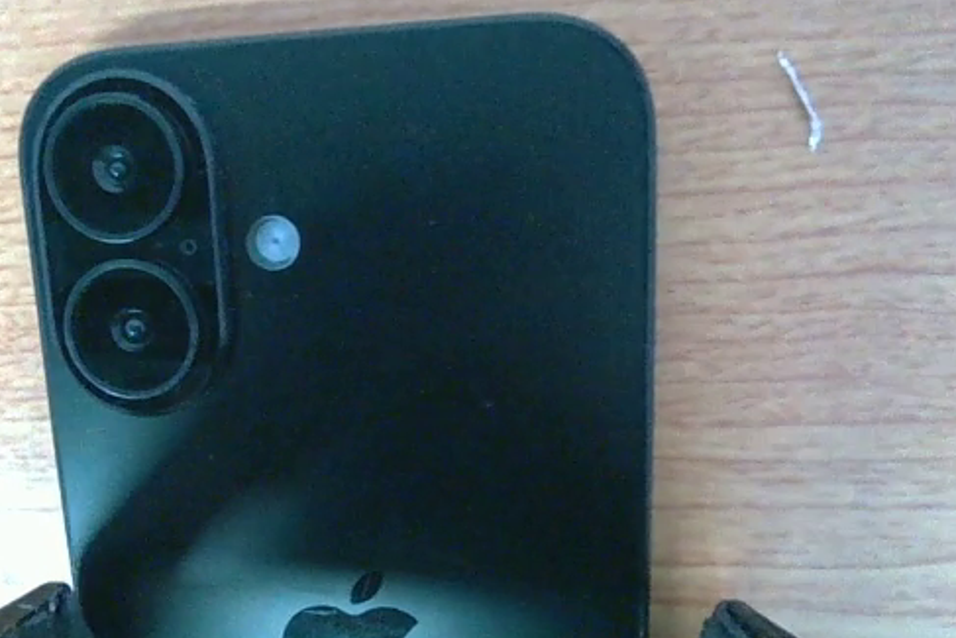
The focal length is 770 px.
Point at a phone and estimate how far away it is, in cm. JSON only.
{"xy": [342, 262], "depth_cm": 8.6}
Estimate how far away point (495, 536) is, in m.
0.090
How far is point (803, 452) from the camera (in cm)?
9.0
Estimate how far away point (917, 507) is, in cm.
9.0
